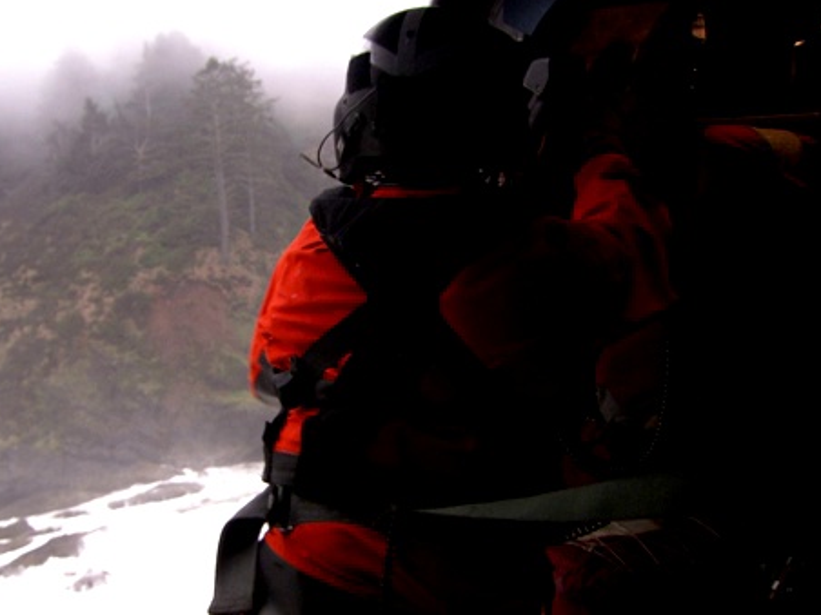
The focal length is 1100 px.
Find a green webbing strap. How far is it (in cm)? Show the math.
Location: (583, 503)
Endpoints: (420, 512), (685, 490)
Size in the image = √((685 − 420)² + (512 − 490)²) = 266 px
Real size ≈ 33.4 cm
Distance from the camera = focal length × real size ÷ size in the image = 1100 × 33.4 ÷ 266 = 138.1 cm
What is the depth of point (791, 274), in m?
1.751
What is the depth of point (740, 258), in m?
1.799
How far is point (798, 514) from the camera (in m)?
1.432
